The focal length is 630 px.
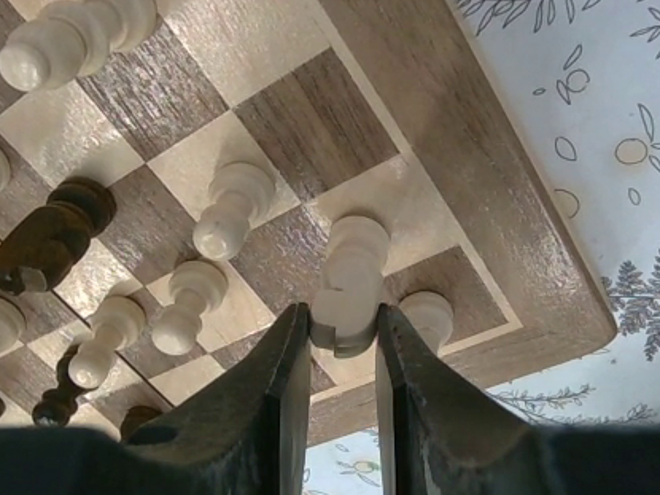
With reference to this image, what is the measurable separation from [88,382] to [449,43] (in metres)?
0.132

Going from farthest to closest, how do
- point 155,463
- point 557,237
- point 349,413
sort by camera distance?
point 349,413, point 557,237, point 155,463

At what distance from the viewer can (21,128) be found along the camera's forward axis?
0.538 ft

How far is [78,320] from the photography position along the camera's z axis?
20.3 centimetres

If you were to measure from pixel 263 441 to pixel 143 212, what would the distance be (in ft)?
0.332

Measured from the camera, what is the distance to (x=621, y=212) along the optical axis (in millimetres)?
179

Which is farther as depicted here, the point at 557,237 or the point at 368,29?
the point at 557,237

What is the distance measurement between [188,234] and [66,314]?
58mm

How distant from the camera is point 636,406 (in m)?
0.222

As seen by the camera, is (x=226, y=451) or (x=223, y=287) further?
(x=223, y=287)

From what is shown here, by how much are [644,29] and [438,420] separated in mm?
122

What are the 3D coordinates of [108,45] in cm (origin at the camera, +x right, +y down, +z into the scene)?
(-4.4, -4.1, 12.5)

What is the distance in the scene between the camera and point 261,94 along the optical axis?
149 mm

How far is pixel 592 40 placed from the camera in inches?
6.05

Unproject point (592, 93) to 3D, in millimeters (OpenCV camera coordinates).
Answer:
(69, -41, 161)

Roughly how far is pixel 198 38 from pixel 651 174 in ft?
0.415

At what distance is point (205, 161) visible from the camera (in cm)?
16.2

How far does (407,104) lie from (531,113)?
4.3 cm

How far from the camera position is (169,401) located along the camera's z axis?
0.722 ft

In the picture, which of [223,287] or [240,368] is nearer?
[240,368]

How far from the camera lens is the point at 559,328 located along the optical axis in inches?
6.91

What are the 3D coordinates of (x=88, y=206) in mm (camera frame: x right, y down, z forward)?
(-63, -11, 164)

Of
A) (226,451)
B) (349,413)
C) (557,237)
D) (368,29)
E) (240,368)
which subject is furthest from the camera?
(349,413)
